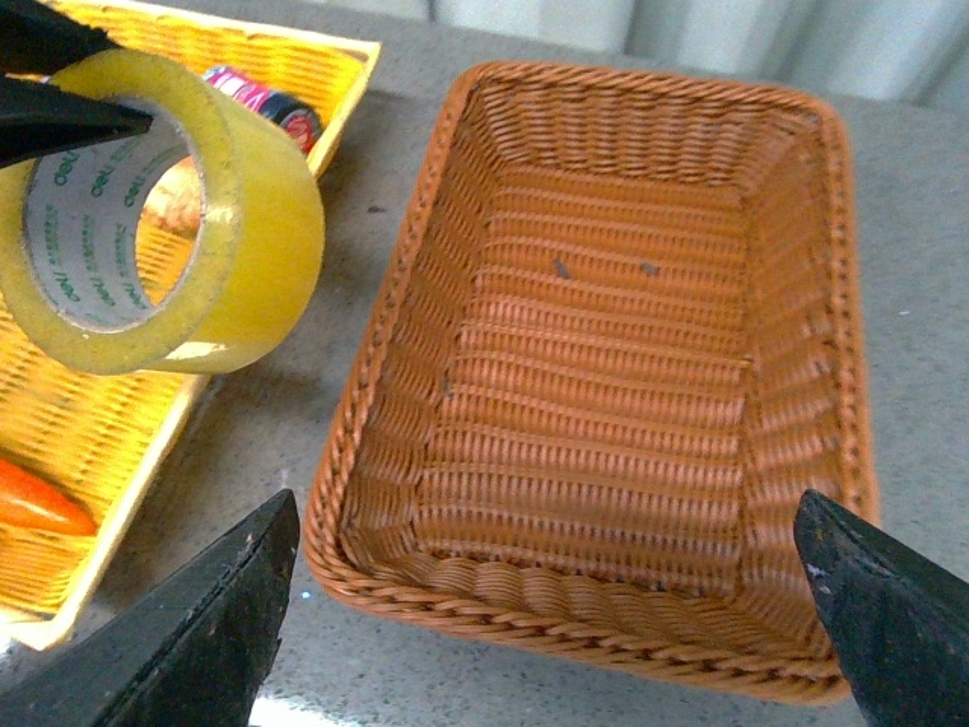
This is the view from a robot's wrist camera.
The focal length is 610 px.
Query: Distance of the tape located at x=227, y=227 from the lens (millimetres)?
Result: 188 mm, roughly.
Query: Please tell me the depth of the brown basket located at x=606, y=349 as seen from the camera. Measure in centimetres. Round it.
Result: The brown basket located at x=606, y=349 sits about 35 cm away.
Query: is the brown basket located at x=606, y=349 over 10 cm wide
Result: Yes.
